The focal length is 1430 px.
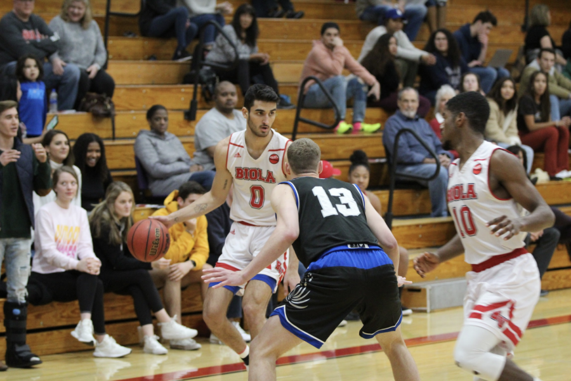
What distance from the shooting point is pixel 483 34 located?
20172mm

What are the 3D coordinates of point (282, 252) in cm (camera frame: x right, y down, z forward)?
(-1, 29, 668)

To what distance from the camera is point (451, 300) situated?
45.8ft

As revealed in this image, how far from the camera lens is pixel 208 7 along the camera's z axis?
18.0 m

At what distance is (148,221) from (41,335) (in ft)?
7.21

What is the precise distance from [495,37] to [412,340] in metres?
12.7

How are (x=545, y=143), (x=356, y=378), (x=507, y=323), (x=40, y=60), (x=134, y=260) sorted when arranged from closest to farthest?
1. (x=507, y=323)
2. (x=356, y=378)
3. (x=134, y=260)
4. (x=40, y=60)
5. (x=545, y=143)

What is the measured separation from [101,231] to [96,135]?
1.61 meters

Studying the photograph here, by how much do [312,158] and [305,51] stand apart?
12982mm

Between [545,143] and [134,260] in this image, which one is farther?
[545,143]

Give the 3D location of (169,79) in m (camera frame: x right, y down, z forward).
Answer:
(-1.43, -1.38, 17.66)

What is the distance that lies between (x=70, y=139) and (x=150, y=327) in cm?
406

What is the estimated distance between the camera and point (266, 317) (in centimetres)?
1255

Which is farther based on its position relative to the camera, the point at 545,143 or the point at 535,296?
the point at 545,143

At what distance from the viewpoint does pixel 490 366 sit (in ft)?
21.8

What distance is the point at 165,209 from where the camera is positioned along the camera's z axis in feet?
39.6

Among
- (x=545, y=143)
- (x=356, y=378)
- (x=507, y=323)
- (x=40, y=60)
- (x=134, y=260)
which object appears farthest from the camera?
(x=545, y=143)

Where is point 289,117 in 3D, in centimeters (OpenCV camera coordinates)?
(5, -88, 1714)

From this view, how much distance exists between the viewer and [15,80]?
1317cm

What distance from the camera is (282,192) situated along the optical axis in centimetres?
701

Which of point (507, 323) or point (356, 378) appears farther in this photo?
point (356, 378)

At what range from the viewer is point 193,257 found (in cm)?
1182

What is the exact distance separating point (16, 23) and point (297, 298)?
28.0 ft
